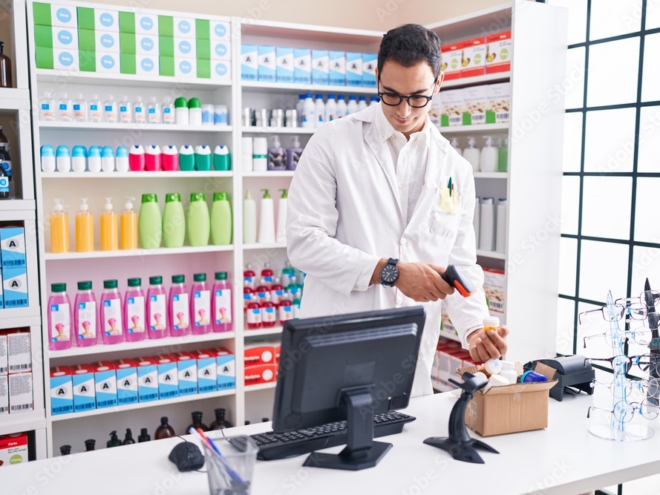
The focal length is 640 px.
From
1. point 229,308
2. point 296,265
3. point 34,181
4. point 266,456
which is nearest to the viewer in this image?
point 266,456

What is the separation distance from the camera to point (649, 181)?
2867mm

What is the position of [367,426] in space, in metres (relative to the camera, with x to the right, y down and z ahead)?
(0.09, 0.44, 1.57)

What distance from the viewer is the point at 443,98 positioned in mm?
3586

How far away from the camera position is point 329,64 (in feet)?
12.3

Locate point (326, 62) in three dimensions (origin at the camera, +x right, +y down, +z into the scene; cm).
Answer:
(-2, -108, 373)

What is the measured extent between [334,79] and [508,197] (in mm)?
1315

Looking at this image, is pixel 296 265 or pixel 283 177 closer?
pixel 296 265

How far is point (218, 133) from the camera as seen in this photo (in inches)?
143

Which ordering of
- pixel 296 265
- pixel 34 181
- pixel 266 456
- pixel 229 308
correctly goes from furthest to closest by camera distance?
pixel 229 308 > pixel 34 181 > pixel 296 265 > pixel 266 456

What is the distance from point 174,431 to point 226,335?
726mm

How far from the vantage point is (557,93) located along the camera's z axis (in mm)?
3195

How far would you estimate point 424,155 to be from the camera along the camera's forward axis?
7.23 ft

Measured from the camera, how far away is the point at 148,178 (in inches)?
142

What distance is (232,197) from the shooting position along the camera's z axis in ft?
11.5

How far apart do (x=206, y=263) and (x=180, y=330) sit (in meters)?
0.50

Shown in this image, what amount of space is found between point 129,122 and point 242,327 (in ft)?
4.08

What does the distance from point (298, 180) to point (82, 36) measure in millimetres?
1666

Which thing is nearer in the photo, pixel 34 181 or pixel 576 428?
pixel 576 428

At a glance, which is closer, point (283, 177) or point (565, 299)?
point (565, 299)

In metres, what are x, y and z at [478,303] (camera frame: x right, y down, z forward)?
(0.48, 0.18, 2.05)

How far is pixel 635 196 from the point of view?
293 cm

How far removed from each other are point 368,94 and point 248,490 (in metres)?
3.10
